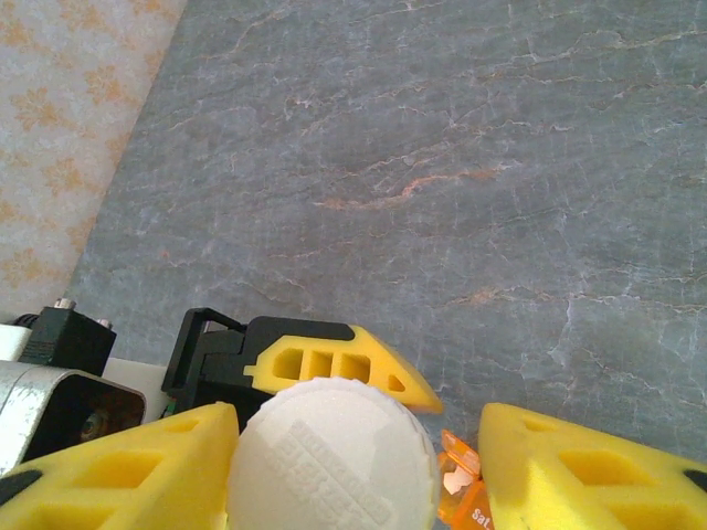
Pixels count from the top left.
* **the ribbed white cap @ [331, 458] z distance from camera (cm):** 8.2
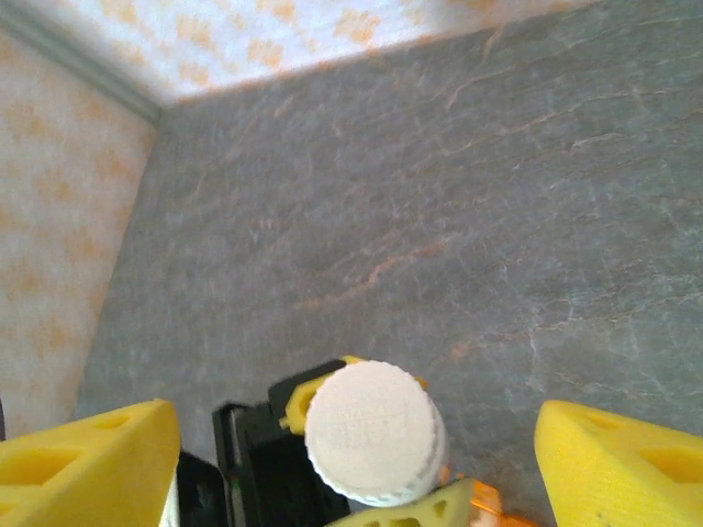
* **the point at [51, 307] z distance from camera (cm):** 63.3
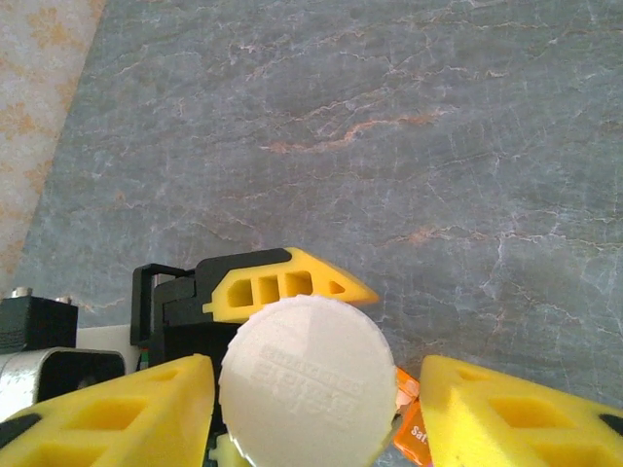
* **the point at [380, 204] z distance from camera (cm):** 32.9
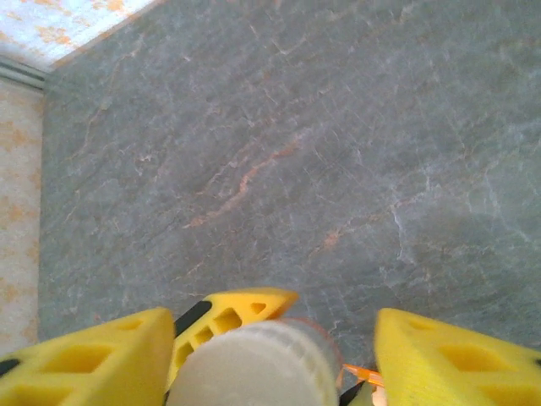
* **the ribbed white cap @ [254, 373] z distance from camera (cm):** 8.0
